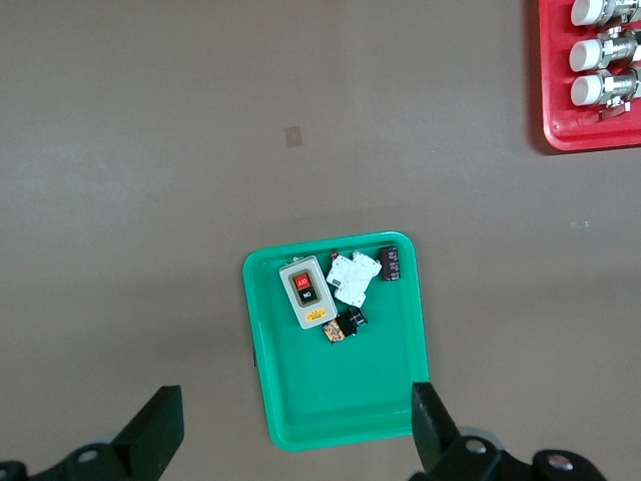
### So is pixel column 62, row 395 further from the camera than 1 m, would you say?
no

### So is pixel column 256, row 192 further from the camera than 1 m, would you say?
no

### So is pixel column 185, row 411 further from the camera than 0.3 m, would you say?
yes

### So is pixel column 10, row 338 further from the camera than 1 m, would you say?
no

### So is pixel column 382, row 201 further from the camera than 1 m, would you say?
no

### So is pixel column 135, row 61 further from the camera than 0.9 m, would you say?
no

